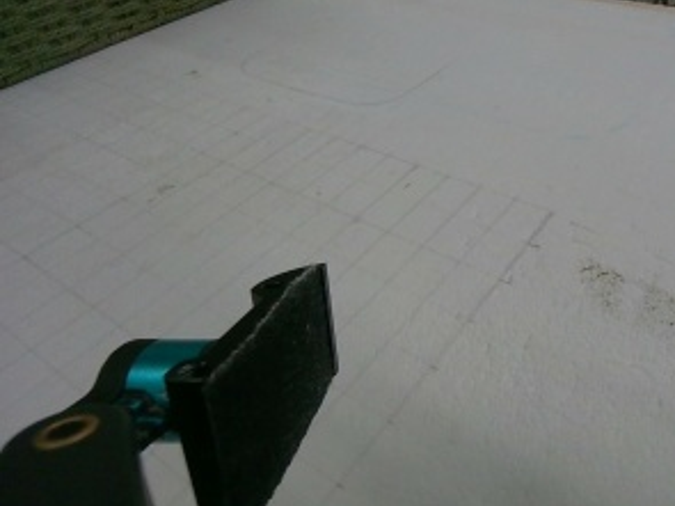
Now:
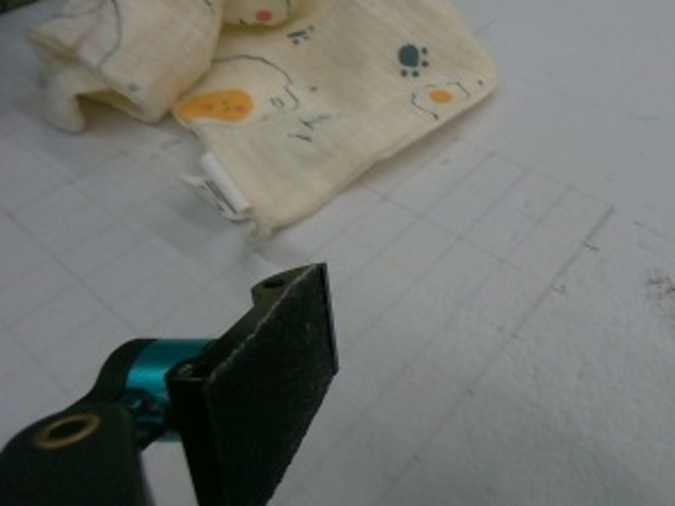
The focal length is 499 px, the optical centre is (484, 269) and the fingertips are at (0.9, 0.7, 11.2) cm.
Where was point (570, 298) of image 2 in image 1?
[516, 287]
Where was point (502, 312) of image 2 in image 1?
[458, 302]
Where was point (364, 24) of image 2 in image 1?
[325, 74]
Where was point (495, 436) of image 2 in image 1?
[456, 400]
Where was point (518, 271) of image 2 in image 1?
[472, 269]
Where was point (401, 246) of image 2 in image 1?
[372, 257]
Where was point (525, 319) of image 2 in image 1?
[478, 306]
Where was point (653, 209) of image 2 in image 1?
[586, 210]
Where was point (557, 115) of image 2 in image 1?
[503, 141]
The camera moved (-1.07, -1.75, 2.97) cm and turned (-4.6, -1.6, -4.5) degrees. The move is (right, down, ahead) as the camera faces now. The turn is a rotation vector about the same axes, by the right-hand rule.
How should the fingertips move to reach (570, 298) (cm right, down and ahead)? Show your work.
Same point in image 1: (516, 287)
Lens distortion: small
With the camera's turn undone = (516, 287) rotated by (4.6, 1.6, 4.5) degrees = (530, 250)
Parallax in y = 250 - 298 = -48 px
Pixels from centre = 250 - 269 = -19 px
Depth = (focal length * move down - pixels from centre * move ahead) / parallax = (499 * (-1.75) - (-19) * 2.97) / (-48) = (-873.25 - (-56.43)) / (-48) = -816.82 / (-48) = 17.0 cm
Right of the camera = (x - centre x) * depth / focal length = (570 - 484) * 17.0 / 499 = 2.9 cm
Down from the camera = (y - centre y) * depth / focal length = (298 - 269) * 17.0 / 499 = 1.0 cm
From the fingertips = (right, down, depth) - fingertips = (2.9, 1.0, 17.0) - (0.9, 0.7, 11.2) = (2.0, 0.3, 5.8) cm
Would the fingertips close on that exact spot? no
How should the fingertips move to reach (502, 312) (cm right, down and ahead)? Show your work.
Same point in image 1: (458, 302)
Lens distortion: small
With the camera's turn undone = (458, 302) rotated by (4.6, 1.6, 4.5) degrees = (471, 260)
Parallax in y = 260 - 312 = -52 px
Pixels from centre = 260 - 269 = -9 px
Depth = (focal length * move down - pixels from centre * move ahead) / parallax = (499 * (-1.75) - (-9) * 2.97) / (-52) = (-873.25 - (-26.73)) / (-52) = -846.52 / (-52) = 16.3 cm
Right of the camera = (x - centre x) * depth / focal length = (502 - 484) * 16.3 / 499 = 0.6 cm
Down from the camera = (y - centre y) * depth / focal length = (312 - 269) * 16.3 / 499 = 1.4 cm
From the fingertips = (right, down, depth) - fingertips = (0.6, 1.4, 16.3) - (0.9, 0.7, 11.2) = (-0.3, 0.7, 5.1) cm
Would the fingertips close on that exact spot? no
